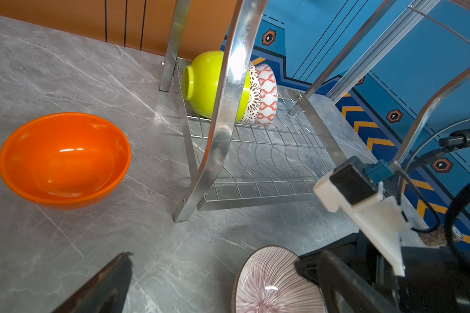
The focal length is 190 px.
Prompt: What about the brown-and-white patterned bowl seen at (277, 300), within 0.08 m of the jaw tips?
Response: no

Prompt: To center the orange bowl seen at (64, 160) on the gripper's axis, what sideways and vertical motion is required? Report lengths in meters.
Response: left: 0.193 m, then down: 0.024 m

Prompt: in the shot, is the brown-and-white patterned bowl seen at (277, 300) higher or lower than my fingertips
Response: lower

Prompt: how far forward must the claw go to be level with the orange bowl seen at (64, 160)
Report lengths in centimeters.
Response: 14.0 cm

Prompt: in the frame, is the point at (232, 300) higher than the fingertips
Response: no

